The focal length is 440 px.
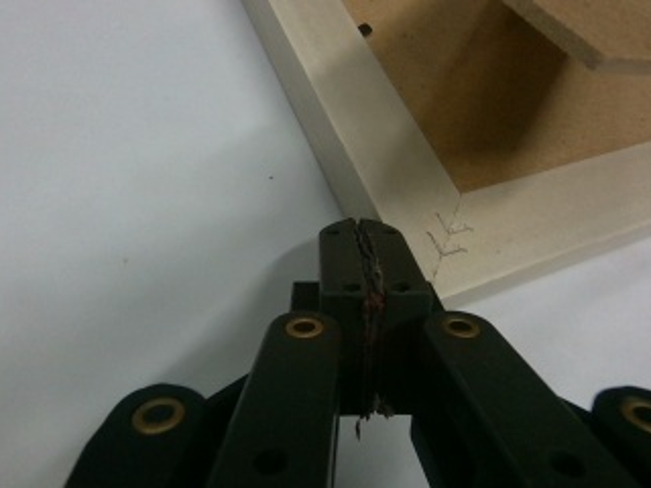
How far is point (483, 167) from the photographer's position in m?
0.141

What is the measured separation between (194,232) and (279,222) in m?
0.023

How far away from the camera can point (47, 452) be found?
8.8 cm

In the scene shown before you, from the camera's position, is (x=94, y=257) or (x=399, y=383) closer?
(x=399, y=383)

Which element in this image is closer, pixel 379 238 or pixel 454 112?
pixel 379 238

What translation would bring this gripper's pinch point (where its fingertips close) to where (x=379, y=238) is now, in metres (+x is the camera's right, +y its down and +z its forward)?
(0.004, -0.009, -0.019)

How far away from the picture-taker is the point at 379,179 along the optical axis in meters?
0.112

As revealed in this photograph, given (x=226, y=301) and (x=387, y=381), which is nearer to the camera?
(x=387, y=381)

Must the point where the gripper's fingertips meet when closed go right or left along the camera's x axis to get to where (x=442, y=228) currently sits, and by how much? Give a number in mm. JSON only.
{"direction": "right", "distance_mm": 21}

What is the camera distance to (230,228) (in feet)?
0.387

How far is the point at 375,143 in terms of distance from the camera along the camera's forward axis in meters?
0.120

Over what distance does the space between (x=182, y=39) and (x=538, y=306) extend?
0.137 meters

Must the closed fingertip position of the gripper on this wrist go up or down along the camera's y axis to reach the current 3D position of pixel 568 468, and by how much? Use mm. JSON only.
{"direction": "down", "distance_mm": 17}

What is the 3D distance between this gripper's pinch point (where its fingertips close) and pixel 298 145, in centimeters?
4.1

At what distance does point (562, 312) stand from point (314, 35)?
4.30 inches

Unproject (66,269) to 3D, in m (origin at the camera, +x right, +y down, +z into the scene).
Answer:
(-0.063, 0.006, 0.106)

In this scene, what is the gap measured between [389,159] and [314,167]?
0.021 m

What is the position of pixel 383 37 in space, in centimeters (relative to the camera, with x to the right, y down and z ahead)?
(2.2, -7.8, 16.8)

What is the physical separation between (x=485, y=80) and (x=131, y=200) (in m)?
0.133

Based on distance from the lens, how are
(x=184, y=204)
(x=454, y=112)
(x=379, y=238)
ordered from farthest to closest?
1. (x=454, y=112)
2. (x=184, y=204)
3. (x=379, y=238)

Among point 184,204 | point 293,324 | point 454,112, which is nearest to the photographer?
point 293,324

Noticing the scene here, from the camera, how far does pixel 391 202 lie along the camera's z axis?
109 millimetres

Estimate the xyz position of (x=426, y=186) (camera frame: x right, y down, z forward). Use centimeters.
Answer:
(2.6, -1.5, 11.5)

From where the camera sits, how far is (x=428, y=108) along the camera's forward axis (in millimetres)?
154

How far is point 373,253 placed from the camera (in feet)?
0.296

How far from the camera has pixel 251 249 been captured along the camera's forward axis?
0.116 metres
